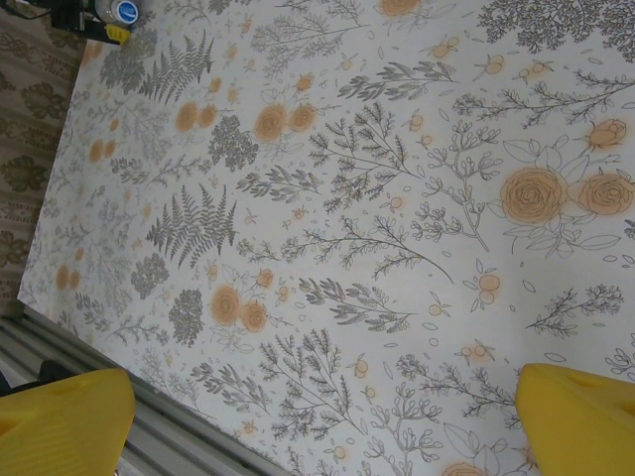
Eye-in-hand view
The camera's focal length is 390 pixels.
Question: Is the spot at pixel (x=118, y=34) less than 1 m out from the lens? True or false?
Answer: True

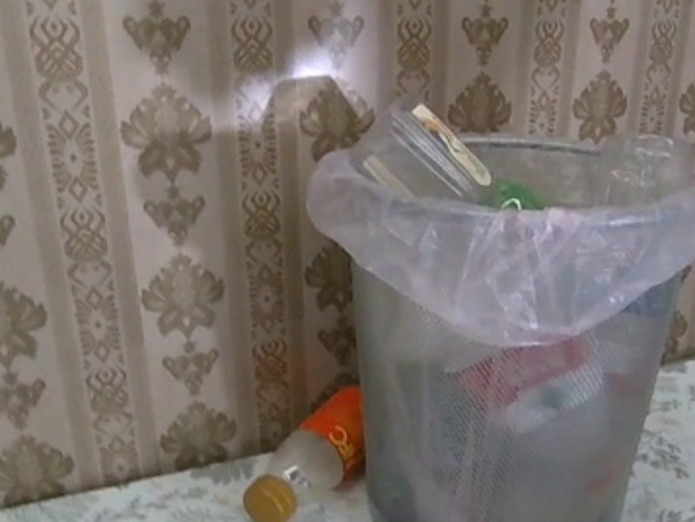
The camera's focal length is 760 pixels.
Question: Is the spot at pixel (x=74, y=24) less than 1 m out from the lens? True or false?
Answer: True

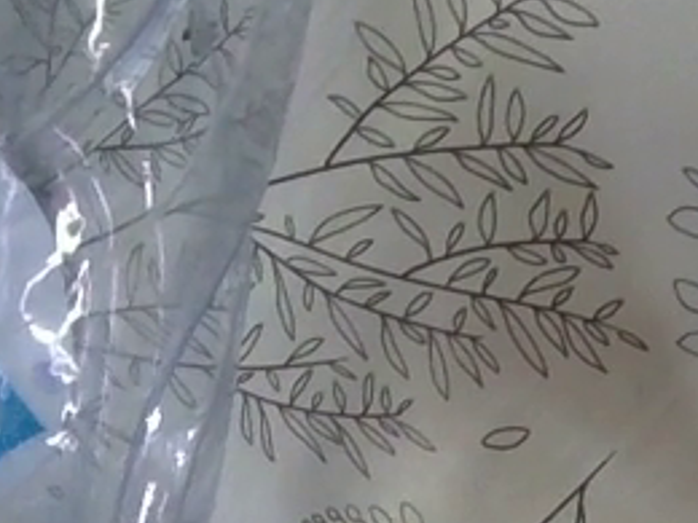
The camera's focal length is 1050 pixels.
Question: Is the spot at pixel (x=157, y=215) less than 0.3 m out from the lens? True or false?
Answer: True

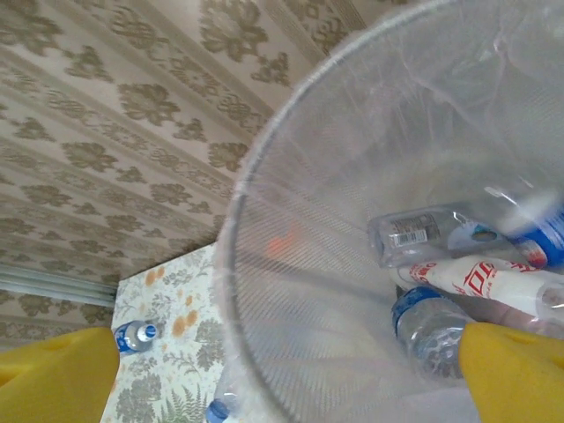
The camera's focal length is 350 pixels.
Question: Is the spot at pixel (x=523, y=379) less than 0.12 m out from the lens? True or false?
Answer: True

